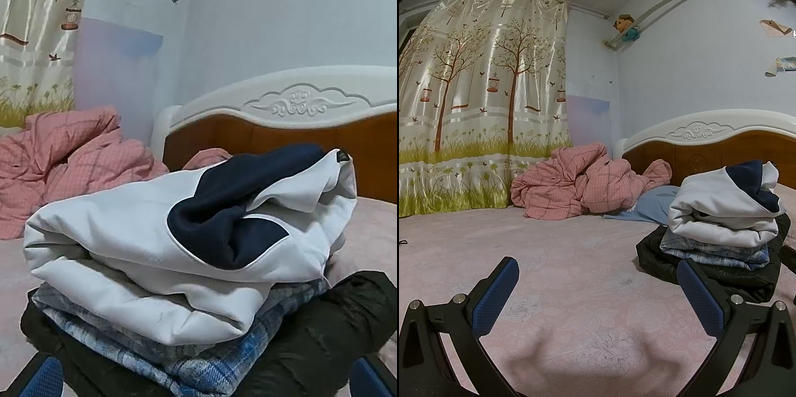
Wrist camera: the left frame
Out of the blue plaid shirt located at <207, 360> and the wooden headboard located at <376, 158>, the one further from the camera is the wooden headboard.
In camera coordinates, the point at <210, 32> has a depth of 136.3 centimetres.
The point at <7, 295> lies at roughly 42.9 centimetres from the camera.
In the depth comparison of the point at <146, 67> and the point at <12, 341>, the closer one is the point at <12, 341>.
